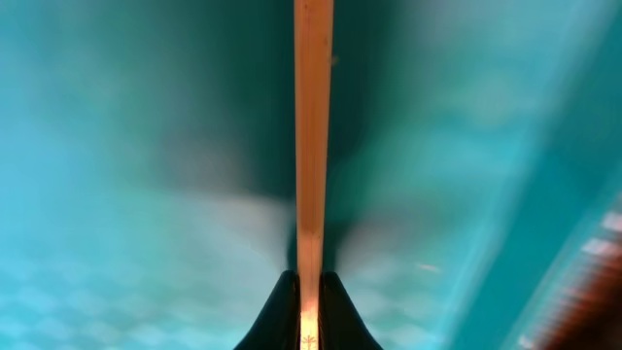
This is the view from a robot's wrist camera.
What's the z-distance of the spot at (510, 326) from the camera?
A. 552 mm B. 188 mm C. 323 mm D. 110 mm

D.

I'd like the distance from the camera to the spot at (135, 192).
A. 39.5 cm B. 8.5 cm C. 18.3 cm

B.

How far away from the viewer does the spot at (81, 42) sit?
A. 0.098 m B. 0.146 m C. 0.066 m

C.

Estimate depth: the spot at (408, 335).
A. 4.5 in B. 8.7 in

A.

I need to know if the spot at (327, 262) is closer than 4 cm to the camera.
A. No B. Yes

A.

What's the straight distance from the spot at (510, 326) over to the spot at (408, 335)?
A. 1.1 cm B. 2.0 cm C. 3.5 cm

C.

